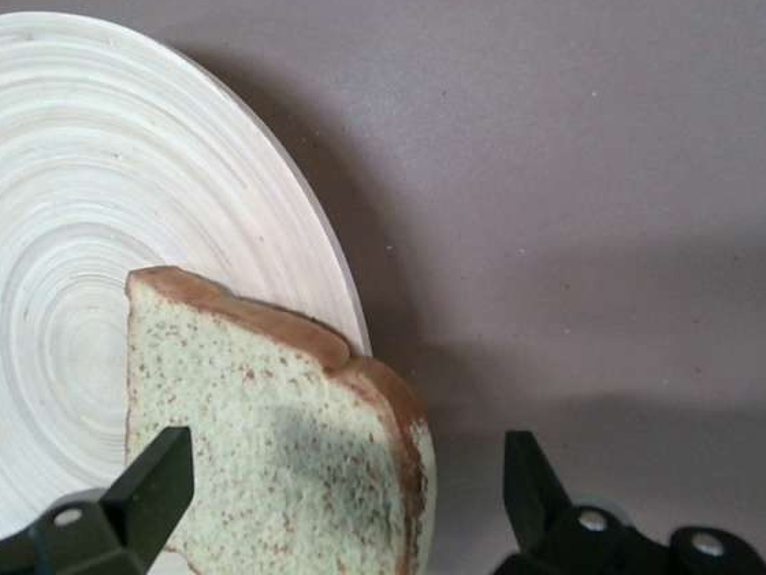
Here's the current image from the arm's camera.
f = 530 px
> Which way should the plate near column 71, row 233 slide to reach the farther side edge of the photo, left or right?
Right
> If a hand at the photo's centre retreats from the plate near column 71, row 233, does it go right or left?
Right
